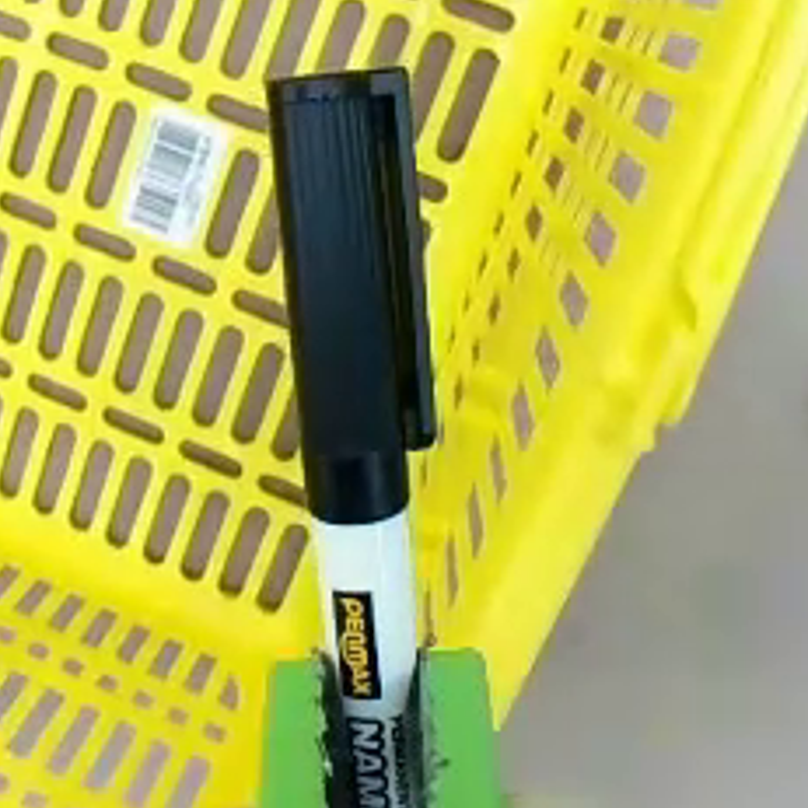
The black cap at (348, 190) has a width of 1.4 cm.
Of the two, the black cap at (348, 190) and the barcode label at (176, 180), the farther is the barcode label.
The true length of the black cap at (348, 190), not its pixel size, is 4.8 cm.
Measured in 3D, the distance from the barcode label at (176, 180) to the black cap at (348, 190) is 25.9 cm.
